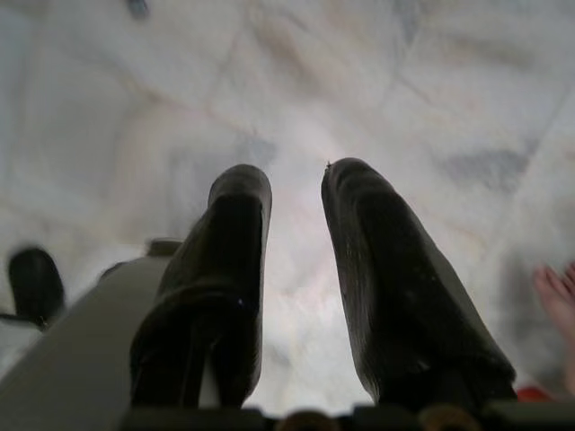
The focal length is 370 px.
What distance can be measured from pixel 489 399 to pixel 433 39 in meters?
0.692

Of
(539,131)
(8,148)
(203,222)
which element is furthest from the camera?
(539,131)

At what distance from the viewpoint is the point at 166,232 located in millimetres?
617

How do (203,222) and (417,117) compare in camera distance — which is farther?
(417,117)

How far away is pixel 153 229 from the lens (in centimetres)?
61.4

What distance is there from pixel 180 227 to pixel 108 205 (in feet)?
0.396

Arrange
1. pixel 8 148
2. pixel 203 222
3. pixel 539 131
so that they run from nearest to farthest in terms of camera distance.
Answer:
1. pixel 203 222
2. pixel 8 148
3. pixel 539 131

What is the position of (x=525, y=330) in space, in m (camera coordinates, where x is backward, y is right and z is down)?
(-0.761, 0.498, 0.251)

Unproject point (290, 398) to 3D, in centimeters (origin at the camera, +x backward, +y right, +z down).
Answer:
(-67.5, 0.5, 34.7)

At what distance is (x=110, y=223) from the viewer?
602mm

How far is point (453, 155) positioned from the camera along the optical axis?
0.666 metres

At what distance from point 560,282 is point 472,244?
7.35 inches

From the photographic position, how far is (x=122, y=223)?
0.605 meters

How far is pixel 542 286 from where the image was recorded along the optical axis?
2.342ft

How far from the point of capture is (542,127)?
2.231 ft

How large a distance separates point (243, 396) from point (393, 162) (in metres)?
0.622

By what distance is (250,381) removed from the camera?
80mm

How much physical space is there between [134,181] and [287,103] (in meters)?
0.287

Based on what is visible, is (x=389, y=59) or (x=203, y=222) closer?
(x=203, y=222)

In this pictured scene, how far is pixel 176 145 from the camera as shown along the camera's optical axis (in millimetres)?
604

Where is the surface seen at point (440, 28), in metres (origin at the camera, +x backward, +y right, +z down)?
(-0.631, 0.266, -0.320)

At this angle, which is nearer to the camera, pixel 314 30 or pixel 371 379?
pixel 371 379

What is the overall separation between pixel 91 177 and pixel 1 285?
0.766 ft
